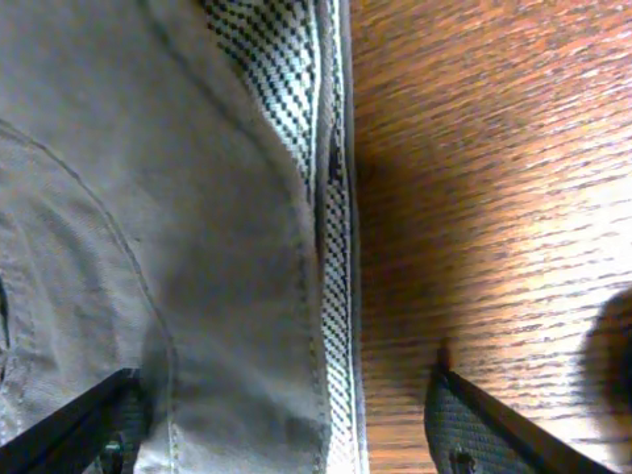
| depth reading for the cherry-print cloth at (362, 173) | Can't see any cherry-print cloth |
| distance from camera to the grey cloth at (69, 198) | 0.100 m |
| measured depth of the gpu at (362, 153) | No gpu in this image |
